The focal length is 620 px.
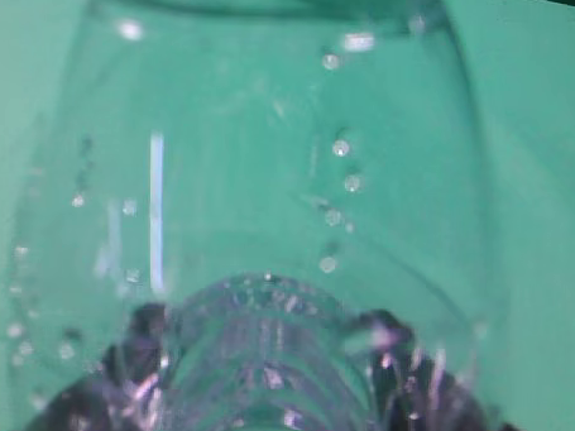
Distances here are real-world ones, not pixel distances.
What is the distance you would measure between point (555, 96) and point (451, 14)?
9.7 cm

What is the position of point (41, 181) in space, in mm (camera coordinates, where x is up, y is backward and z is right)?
(18, -323, -130)

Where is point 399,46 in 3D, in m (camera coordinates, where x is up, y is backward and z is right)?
(0.108, -0.392, 0.072)

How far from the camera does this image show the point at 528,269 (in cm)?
29.9

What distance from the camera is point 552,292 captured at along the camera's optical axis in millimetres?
292

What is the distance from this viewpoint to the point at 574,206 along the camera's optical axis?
32.2 cm

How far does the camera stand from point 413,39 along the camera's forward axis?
398 millimetres

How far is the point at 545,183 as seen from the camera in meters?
0.33

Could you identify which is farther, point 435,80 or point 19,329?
point 435,80

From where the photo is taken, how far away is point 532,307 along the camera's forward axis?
0.29 metres

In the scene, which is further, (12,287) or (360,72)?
(360,72)

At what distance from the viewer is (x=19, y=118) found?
0.35 metres

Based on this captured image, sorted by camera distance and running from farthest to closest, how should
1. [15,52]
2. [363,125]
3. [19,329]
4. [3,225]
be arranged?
1. [15,52]
2. [363,125]
3. [3,225]
4. [19,329]

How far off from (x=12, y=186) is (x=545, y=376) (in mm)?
270

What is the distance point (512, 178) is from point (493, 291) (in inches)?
2.84

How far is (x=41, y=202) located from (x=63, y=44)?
0.13 metres

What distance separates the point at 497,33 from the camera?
41.0 cm

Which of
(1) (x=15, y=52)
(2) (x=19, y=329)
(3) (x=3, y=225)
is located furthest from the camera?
(1) (x=15, y=52)

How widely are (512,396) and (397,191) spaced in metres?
0.11

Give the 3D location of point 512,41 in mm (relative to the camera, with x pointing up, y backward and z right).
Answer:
(114, -404, 147)

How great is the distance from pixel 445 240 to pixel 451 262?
0.01 meters

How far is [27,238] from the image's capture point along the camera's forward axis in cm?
30.4

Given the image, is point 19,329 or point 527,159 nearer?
point 19,329
